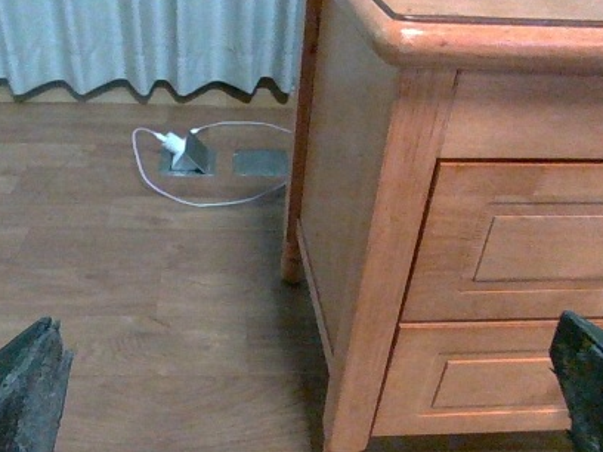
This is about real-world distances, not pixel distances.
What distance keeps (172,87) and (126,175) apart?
0.433 meters

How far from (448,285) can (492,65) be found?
18.5 centimetres

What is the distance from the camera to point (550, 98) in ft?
1.286

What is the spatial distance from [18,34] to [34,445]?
1.508 metres

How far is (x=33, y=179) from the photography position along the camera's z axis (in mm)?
1136

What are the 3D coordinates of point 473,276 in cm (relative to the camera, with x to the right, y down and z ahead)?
(13.4, 4.0, 47.8)

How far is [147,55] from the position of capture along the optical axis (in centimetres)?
143.9

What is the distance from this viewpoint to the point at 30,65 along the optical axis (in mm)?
1408

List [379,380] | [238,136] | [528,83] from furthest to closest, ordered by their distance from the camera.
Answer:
[238,136]
[379,380]
[528,83]

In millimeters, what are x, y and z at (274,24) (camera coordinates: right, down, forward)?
(-68, -493, 1436)

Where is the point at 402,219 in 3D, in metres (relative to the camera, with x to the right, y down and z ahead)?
(0.072, -0.005, 0.432)

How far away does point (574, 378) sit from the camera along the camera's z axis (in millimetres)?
99

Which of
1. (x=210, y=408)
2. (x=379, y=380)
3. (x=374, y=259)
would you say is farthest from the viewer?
(x=210, y=408)

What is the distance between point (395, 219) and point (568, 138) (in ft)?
0.413

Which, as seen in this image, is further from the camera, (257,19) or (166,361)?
(257,19)

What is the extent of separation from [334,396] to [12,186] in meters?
0.835

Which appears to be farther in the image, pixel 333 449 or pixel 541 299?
pixel 333 449

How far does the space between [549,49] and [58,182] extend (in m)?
1.001

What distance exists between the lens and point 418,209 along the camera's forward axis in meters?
0.429

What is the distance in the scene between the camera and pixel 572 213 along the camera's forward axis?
1.488 ft

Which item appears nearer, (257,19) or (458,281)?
(458,281)

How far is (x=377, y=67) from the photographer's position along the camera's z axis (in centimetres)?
40.7

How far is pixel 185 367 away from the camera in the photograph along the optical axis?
79.4 centimetres
